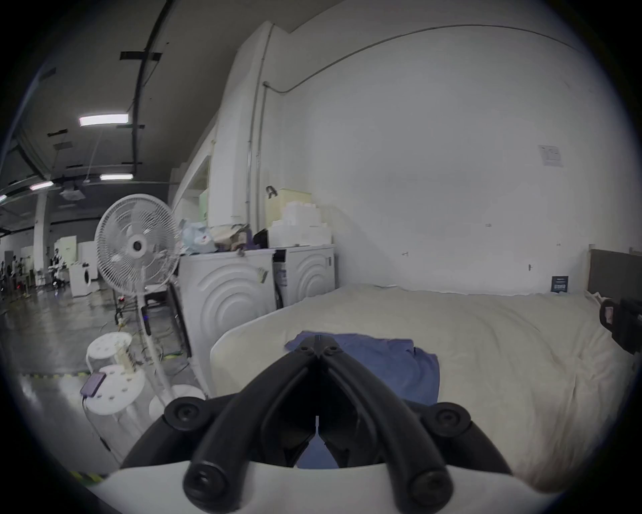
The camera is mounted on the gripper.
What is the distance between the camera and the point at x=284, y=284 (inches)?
47.9 inches.
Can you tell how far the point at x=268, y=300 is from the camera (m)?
1.096 metres.
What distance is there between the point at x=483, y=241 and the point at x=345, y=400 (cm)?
143.1 centimetres.
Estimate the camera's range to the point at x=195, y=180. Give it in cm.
306.9 centimetres.
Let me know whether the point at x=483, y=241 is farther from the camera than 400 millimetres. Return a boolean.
True
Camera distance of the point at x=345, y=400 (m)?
0.067 metres.
